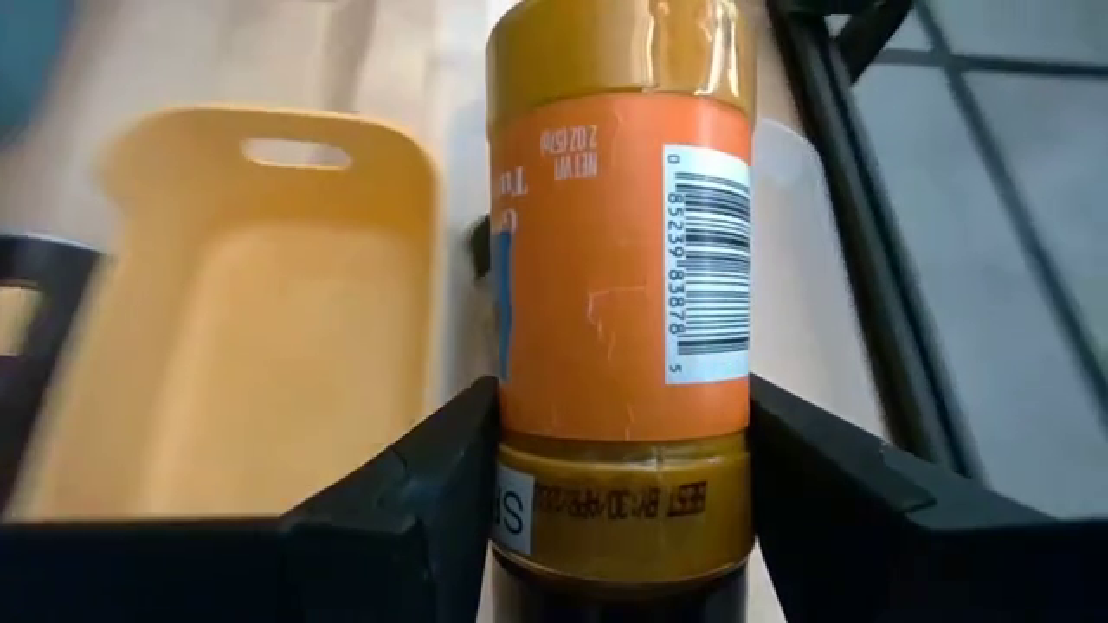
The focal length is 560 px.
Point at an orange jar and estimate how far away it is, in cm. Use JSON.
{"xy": [618, 276], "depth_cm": 7.7}
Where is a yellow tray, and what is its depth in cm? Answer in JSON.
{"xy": [243, 329], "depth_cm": 20.6}
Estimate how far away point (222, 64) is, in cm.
25.6
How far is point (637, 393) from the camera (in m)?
0.077
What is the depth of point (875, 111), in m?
1.559
